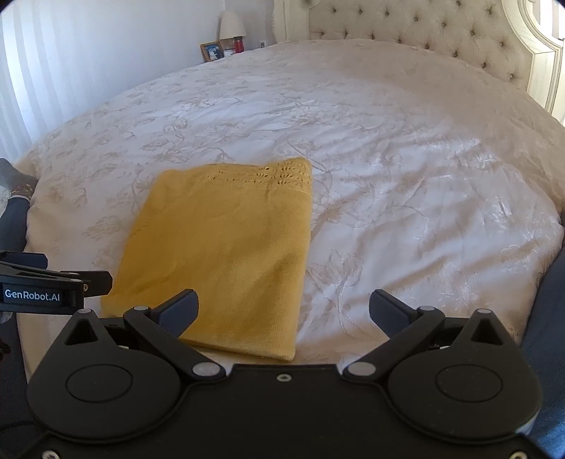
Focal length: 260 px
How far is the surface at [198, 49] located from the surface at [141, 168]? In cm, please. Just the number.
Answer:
174.5
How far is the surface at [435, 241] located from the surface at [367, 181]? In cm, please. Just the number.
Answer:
13.0
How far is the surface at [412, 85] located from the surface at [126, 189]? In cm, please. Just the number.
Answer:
89.4
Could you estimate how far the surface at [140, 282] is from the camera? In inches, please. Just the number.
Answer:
9.0
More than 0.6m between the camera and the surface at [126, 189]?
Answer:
no
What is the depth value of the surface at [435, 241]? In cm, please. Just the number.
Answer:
26.2
